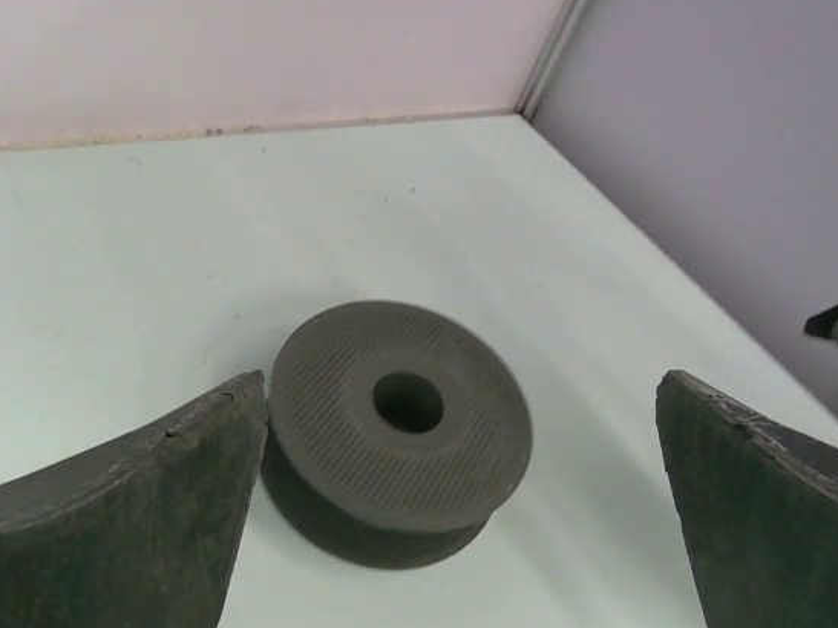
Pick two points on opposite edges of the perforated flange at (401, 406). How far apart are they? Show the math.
Actual size ~ 20.2 cm
Endpoints: (385, 567), (412, 306)
Size in the image = sqrt((412 - 385)**2 + (567 - 306)**2) = 262 px
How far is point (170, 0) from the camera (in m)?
0.611
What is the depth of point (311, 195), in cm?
71.2
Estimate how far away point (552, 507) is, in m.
0.548
